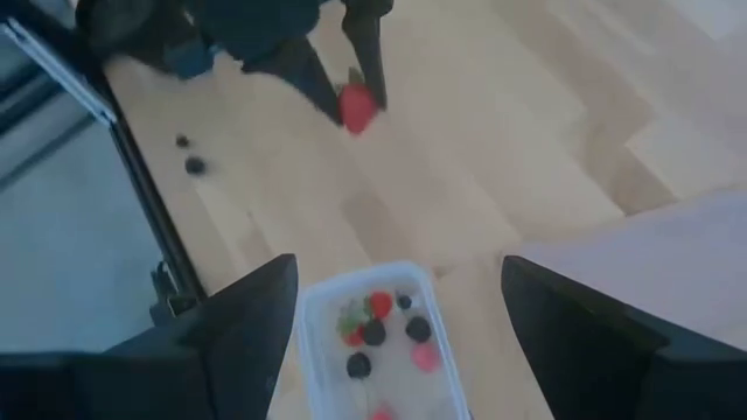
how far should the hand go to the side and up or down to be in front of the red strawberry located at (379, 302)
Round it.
Left 0 centimeters, down 17 centimeters.
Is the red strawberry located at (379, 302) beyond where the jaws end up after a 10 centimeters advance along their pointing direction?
Yes.
